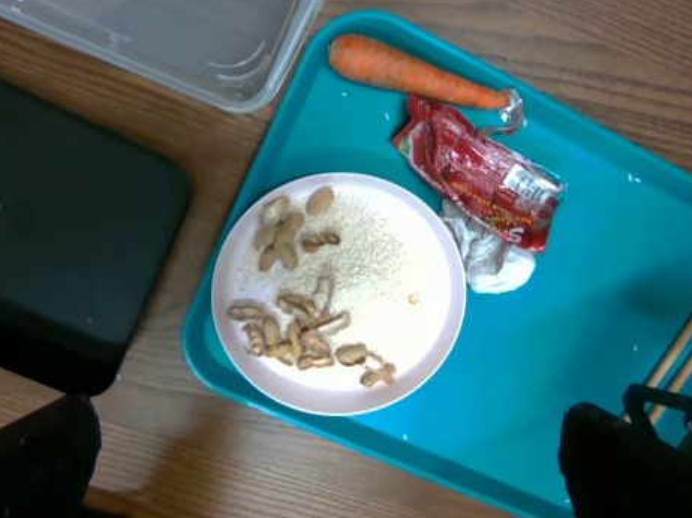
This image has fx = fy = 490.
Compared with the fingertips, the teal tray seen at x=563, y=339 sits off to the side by 18.9 cm to the right.
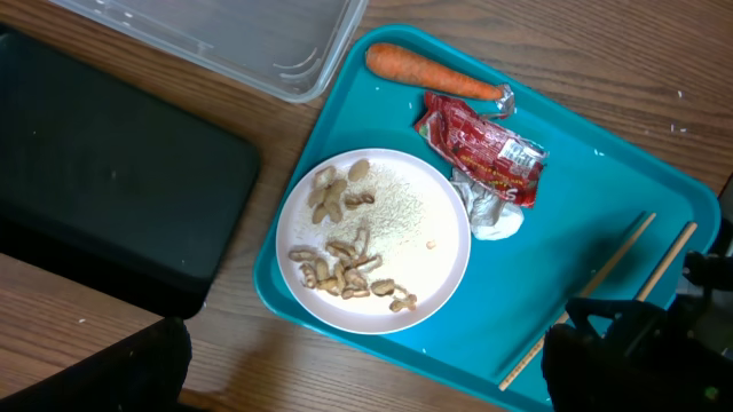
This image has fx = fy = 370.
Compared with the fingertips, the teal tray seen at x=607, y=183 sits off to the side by 24.4 cm to the right.
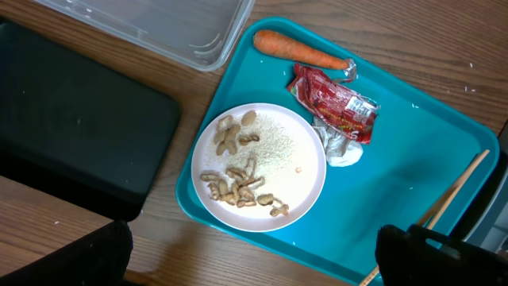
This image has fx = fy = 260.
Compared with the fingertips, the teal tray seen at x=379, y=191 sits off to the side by 19.2 cm to the right.
